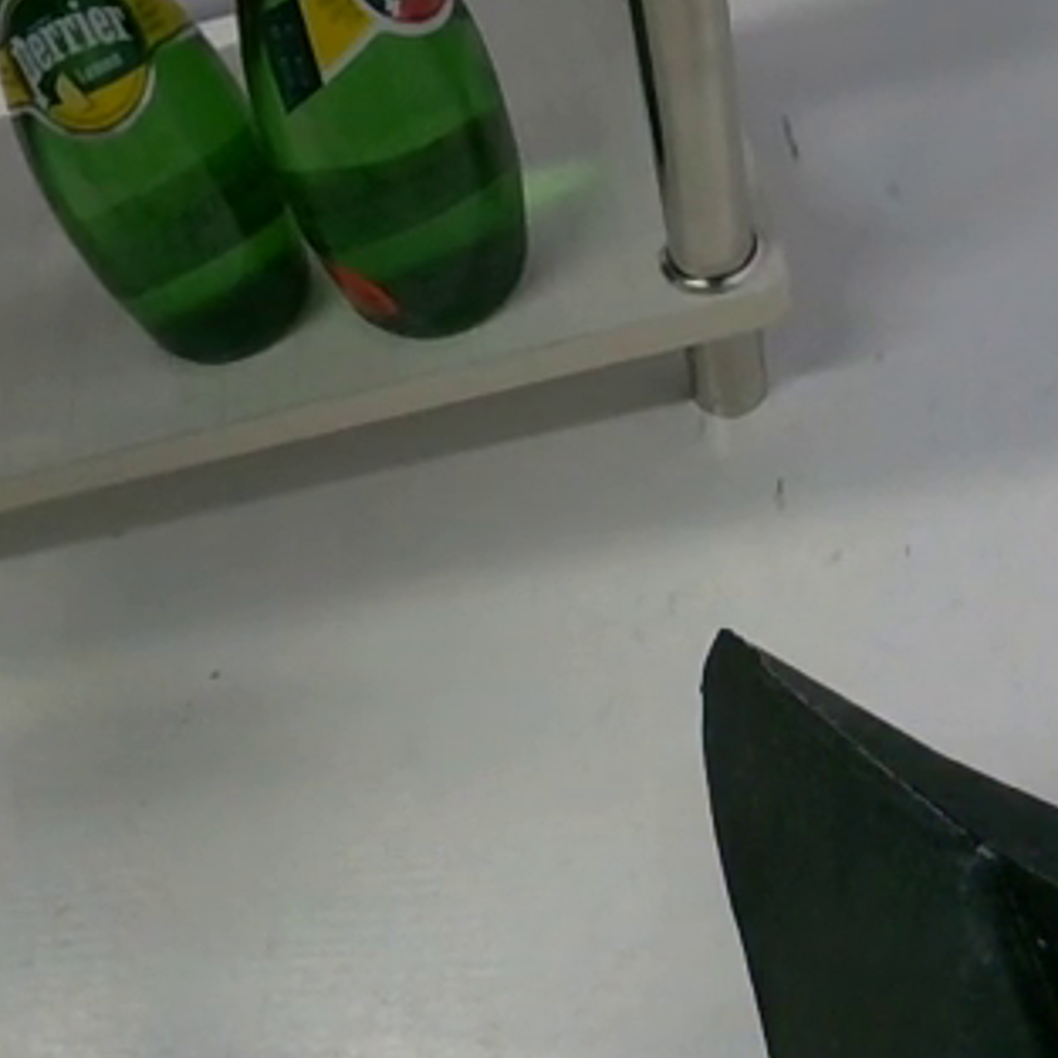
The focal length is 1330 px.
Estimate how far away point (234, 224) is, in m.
0.392
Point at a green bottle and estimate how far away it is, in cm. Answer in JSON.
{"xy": [150, 163], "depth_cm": 36.8}
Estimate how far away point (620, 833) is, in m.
0.378
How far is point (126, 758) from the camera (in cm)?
44.2
